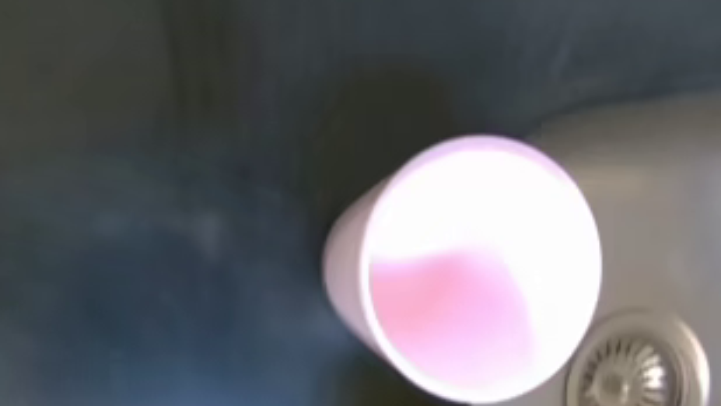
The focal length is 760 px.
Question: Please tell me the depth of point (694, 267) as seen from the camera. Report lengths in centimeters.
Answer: About 38.7 centimeters.

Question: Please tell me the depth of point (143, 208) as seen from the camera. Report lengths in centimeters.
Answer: About 29.8 centimeters.

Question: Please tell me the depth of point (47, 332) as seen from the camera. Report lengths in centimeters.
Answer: About 27.6 centimeters.

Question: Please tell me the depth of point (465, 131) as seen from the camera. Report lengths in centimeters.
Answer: About 35.4 centimeters.

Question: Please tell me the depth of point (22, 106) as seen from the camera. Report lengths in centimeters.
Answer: About 28.8 centimeters.

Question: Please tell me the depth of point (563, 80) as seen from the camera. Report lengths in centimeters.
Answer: About 37.8 centimeters.

